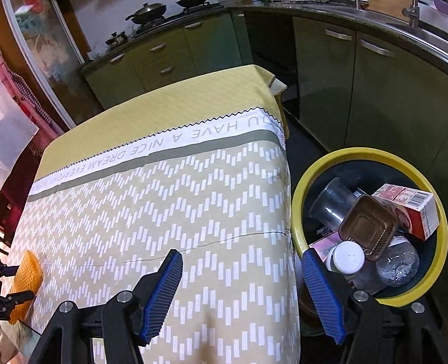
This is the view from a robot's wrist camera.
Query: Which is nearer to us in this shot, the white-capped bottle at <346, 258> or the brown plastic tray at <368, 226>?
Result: The white-capped bottle
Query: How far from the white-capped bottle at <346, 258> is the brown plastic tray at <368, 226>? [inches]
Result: 2.7 in
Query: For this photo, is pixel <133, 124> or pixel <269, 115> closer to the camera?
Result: Pixel <269, 115>
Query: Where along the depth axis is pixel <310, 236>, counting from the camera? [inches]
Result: 11.5 in
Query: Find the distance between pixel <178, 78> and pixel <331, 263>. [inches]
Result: 71.8 in
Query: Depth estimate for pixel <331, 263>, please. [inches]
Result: 8.0 in
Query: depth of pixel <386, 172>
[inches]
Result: 10.6 in
